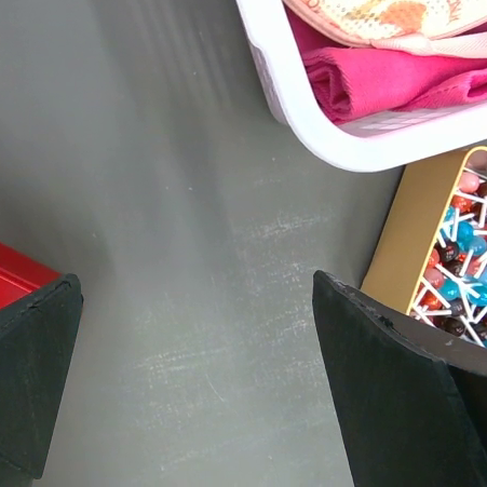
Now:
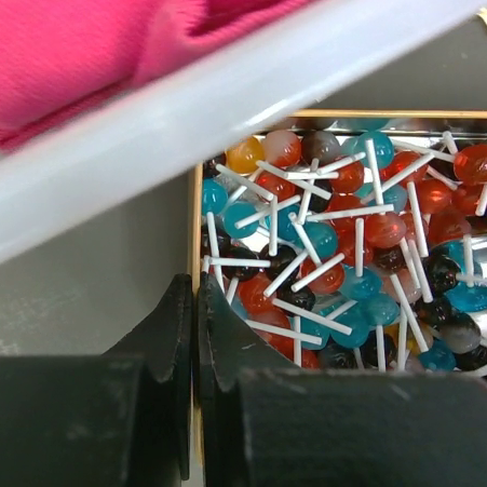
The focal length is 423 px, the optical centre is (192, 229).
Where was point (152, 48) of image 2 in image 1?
[436, 97]
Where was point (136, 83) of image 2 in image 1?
[407, 110]
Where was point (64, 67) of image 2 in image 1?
[387, 97]
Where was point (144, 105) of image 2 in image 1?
[460, 118]
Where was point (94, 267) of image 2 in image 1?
[299, 213]
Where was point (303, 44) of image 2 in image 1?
out of view
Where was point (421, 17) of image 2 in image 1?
out of view
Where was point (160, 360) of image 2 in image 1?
on the gripper
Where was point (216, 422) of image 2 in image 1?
on the gripper
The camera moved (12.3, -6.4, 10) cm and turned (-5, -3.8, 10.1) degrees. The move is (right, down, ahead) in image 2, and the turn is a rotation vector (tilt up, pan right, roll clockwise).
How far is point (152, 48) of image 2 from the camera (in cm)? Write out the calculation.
Same point in image 1: (436, 97)
Lens distortion: small
Corrected for the turn = (436, 97) rotated by (5, 3.8, -10.1) degrees = (452, 2)
Parallax in x = 452 - 152 = 300 px
Pixels from centre = 452 - 192 = 260 px
Depth = (focal length * move right - pixels from centre * move ahead) / parallax = (423 * 12.3 - 260 * 10) / 300 = (5202.9 - 2600) / 300 = 2602.9 / 300 = 8.7 cm
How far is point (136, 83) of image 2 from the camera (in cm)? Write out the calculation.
Same point in image 1: (407, 110)
Lens distortion: small
Corrected for the turn = (407, 110) rotated by (5, 3.8, -10.1) degrees = (422, 23)
Parallax in x = 422 - 136 = 286 px
Pixels from centre = 422 - 192 = 230 px
Depth = (focal length * move right - pixels from centre * move ahead) / parallax = (423 * 12.3 - 230 * 10) / 286 = (5202.9 - 2300) / 286 = 2902.9 / 286 = 10.2 cm
